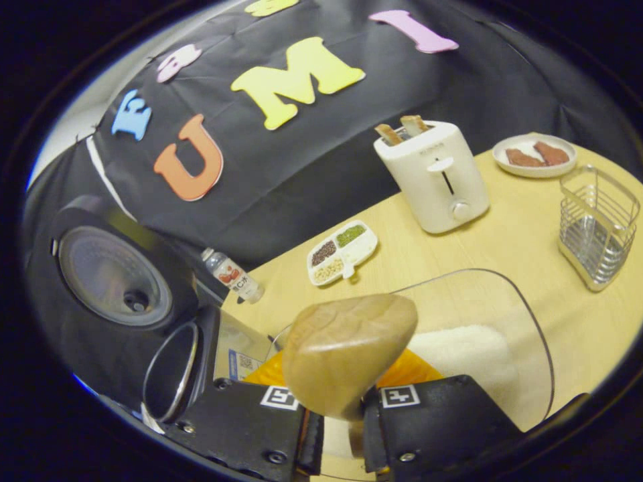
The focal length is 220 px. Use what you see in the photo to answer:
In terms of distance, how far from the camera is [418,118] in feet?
0.886

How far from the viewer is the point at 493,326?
14.6cm

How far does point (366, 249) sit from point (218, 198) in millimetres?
569

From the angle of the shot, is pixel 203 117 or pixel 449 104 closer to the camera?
pixel 449 104

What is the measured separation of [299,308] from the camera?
0.392 meters

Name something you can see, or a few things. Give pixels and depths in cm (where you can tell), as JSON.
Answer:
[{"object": "wooden spoon", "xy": [345, 351], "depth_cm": 5.1}, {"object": "rice container", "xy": [496, 335], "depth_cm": 13.5}, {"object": "chopstick holder", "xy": [597, 227]}]

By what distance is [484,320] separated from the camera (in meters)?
0.159

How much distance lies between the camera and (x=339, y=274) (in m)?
0.386

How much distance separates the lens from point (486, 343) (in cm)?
13.5

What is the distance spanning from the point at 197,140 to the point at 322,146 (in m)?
0.445

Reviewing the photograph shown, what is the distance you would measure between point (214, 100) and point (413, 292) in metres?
0.840

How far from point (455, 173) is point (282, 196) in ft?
1.731

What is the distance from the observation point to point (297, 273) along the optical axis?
1.668 ft

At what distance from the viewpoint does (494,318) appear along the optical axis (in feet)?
0.500

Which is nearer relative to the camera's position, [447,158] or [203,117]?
[447,158]

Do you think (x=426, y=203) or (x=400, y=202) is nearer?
(x=426, y=203)

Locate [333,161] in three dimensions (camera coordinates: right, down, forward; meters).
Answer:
(0.033, -0.260, 0.585)

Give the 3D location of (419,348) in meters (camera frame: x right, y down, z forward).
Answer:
(0.099, 0.125, 0.179)
